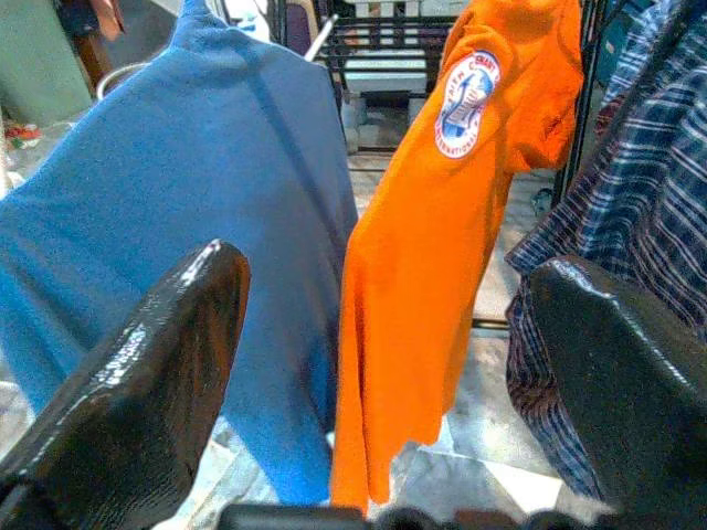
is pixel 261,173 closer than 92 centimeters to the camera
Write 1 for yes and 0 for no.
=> 1
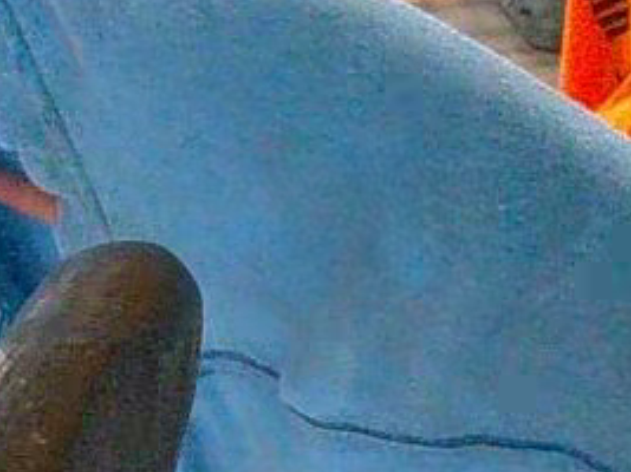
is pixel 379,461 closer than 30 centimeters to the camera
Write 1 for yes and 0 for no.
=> 1
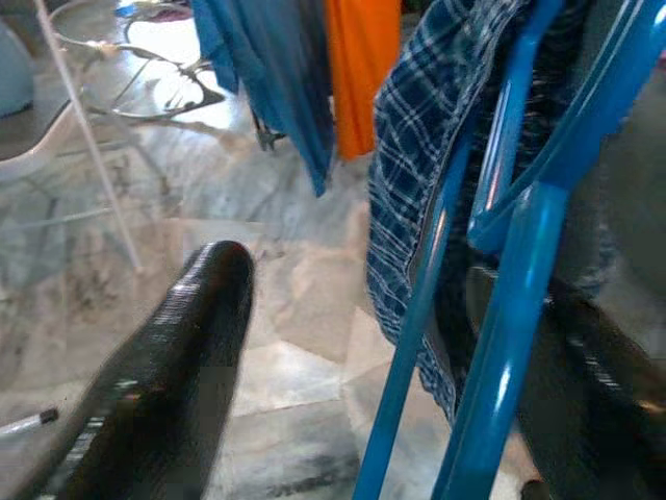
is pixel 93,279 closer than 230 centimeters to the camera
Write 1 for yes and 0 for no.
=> 1
